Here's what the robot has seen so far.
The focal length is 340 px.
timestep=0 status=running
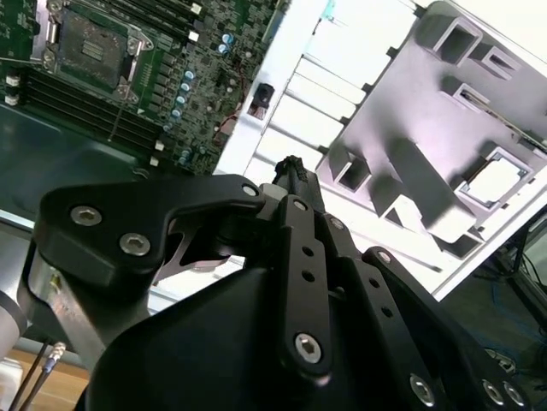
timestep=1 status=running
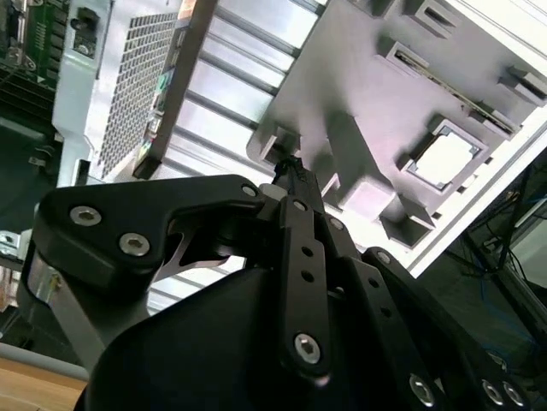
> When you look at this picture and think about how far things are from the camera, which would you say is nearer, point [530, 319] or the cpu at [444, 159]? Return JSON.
{"answer": "cpu at [444, 159]"}
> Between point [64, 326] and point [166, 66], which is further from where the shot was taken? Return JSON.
{"answer": "point [166, 66]"}
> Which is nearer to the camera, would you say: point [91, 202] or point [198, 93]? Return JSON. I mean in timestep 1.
{"answer": "point [91, 202]"}
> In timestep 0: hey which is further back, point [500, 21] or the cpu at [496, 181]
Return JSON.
{"answer": "cpu at [496, 181]"}
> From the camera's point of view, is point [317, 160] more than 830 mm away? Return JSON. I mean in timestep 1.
{"answer": false}
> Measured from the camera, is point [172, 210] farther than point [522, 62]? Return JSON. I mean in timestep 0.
{"answer": false}
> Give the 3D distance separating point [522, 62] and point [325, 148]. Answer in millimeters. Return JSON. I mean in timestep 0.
{"answer_mm": 204}
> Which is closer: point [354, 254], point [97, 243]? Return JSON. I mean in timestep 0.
{"answer": "point [97, 243]"}
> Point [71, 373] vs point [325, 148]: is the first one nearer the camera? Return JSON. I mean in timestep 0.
{"answer": false}
